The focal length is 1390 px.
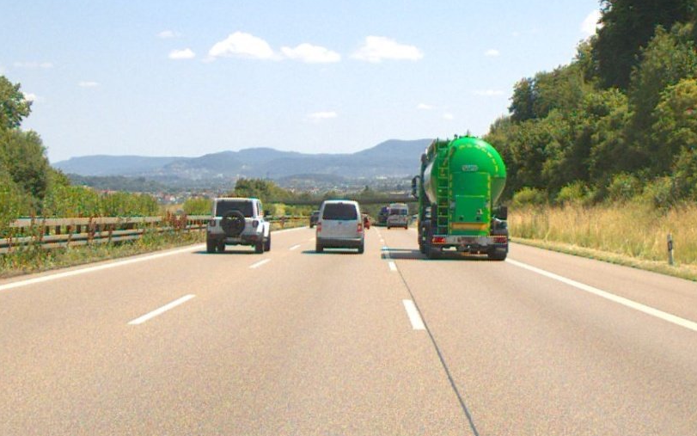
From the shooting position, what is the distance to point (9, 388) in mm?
11290

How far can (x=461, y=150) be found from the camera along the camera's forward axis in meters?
44.0

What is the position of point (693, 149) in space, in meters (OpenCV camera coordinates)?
(16.50, -3.13, 66.15)

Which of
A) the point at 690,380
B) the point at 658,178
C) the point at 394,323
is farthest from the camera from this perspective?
the point at 658,178

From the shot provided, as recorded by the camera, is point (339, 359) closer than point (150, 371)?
No

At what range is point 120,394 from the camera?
35.9 ft

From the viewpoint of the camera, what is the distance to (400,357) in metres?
14.0

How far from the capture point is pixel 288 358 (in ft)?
45.2

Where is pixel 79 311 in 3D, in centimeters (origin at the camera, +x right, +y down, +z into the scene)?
(-375, 125, 1942)

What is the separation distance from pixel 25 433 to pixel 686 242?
38.6m

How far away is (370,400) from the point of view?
35.7 ft

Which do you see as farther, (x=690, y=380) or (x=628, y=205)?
(x=628, y=205)

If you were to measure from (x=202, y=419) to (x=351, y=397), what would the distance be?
158cm

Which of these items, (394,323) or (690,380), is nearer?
(690,380)

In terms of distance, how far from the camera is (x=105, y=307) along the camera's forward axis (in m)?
20.1

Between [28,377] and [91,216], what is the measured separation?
28121 mm

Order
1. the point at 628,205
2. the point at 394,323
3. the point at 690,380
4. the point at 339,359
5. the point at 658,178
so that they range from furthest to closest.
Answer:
the point at 658,178 > the point at 628,205 > the point at 394,323 > the point at 339,359 > the point at 690,380

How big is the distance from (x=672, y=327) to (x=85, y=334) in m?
7.51

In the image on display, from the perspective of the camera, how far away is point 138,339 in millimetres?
15580

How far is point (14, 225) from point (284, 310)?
14.7m

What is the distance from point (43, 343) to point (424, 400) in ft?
18.4

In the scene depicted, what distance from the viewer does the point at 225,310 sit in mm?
19761

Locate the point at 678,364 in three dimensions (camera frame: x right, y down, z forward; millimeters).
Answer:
(3258, 1373, 13650)
